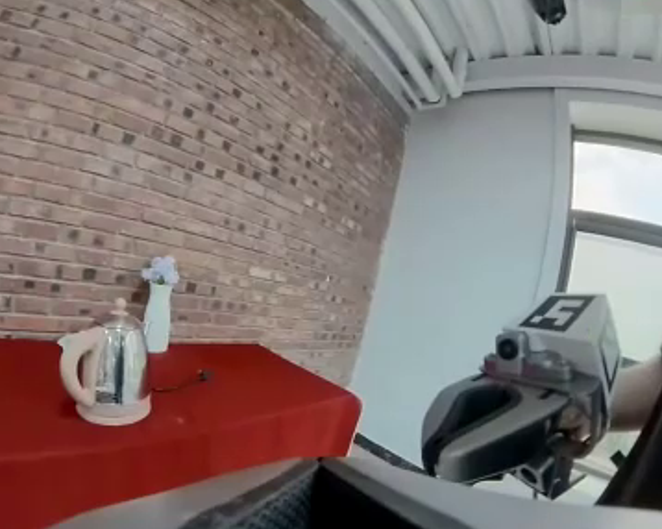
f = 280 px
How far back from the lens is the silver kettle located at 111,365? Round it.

41 centimeters.

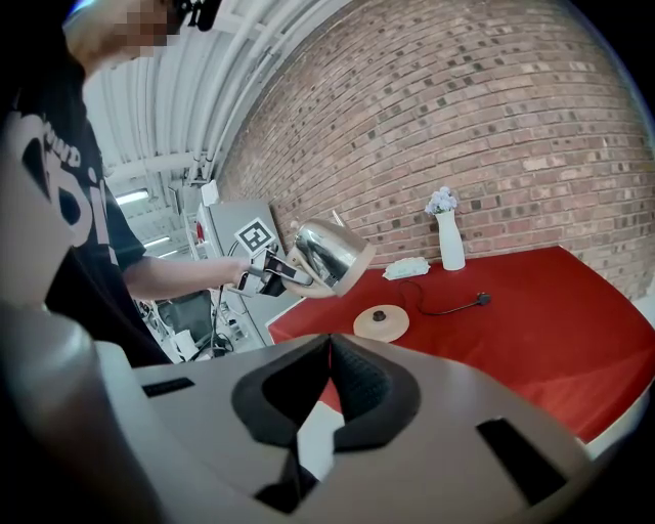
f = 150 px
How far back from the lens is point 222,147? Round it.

160 centimeters.

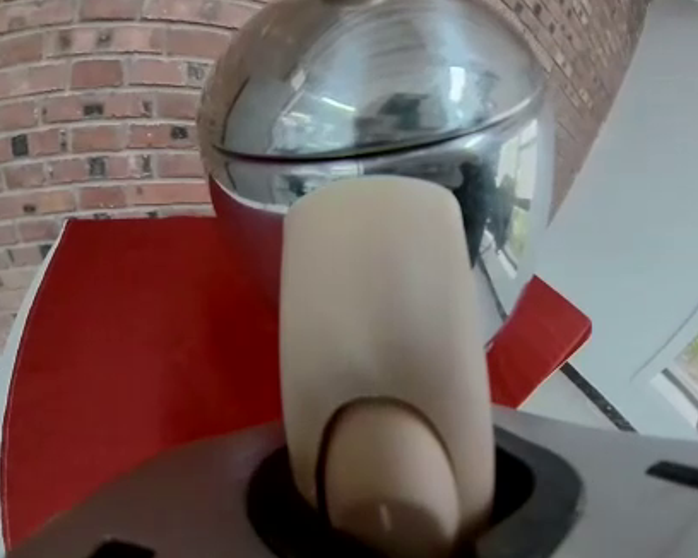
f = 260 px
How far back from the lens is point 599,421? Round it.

101 centimeters.

